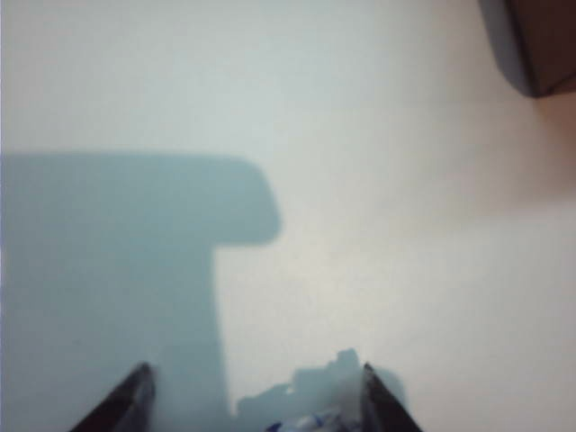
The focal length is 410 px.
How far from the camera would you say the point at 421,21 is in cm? 12.6 cm
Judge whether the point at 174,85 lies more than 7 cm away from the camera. yes
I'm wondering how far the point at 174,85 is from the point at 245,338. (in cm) 7.5 cm
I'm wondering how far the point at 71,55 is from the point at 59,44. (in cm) 0.5 cm
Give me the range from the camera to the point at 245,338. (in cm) 11.2 cm
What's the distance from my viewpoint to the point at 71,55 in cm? 11.6 cm
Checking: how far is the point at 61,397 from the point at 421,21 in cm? 14.8 cm
